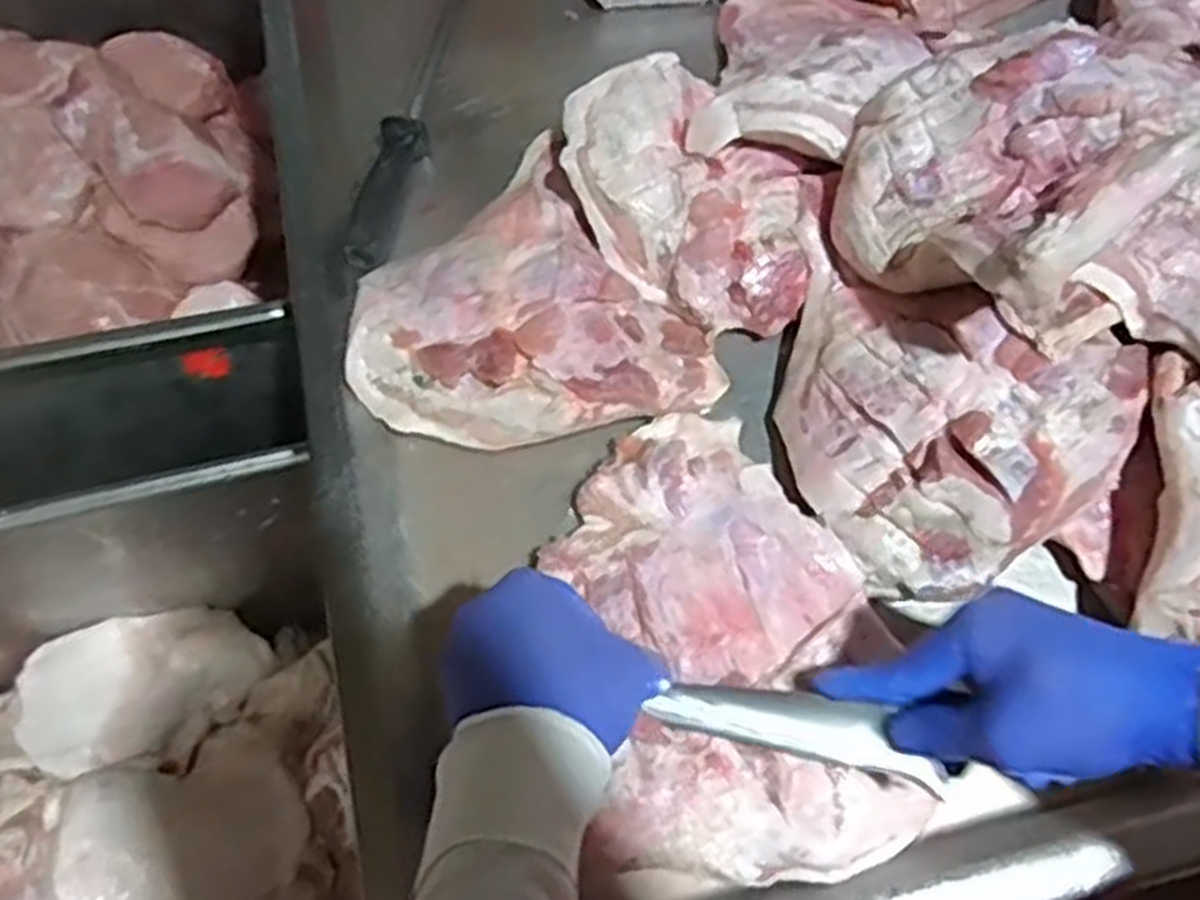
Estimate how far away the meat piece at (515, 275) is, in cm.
65.0
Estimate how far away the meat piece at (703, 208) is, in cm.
67.3
